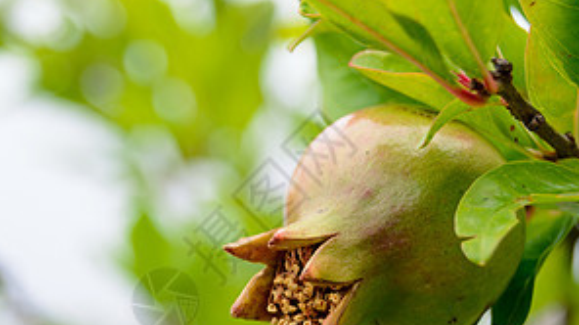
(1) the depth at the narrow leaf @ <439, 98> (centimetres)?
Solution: 34.1
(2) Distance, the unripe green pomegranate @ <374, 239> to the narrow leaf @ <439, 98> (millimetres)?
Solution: 40
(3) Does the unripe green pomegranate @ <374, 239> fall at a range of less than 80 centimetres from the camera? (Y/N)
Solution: Y.
